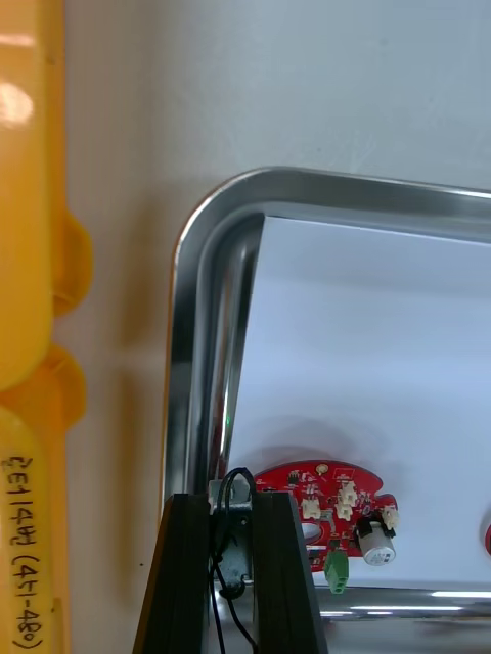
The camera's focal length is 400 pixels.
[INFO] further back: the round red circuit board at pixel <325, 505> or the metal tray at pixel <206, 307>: round red circuit board
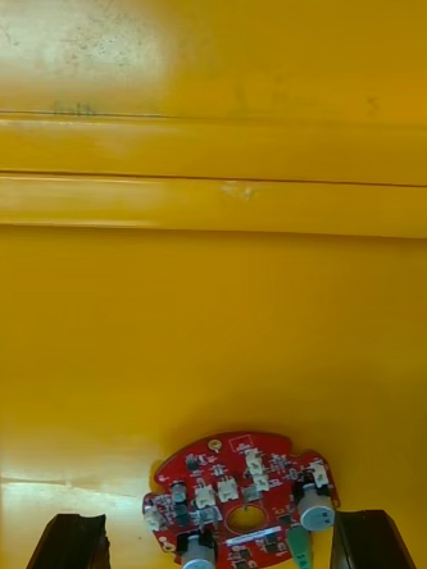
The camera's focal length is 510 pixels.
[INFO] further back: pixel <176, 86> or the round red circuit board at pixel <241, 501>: round red circuit board at pixel <241, 501>
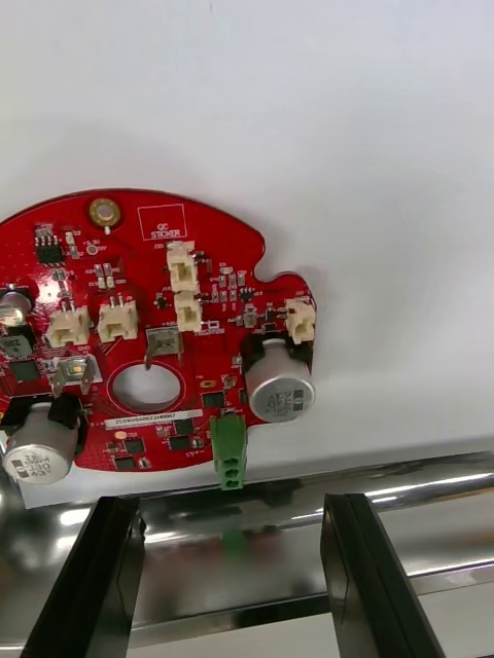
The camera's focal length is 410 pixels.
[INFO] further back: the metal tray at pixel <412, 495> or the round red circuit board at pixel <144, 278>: metal tray
